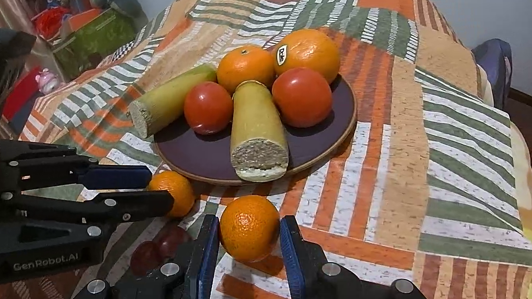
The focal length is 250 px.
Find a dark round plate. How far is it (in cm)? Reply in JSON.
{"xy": [202, 157], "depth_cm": 20.4}
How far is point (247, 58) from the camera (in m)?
0.231
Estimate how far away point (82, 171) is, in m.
0.141
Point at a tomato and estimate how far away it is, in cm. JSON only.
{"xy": [209, 102], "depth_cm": 20.3}
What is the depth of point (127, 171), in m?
0.165
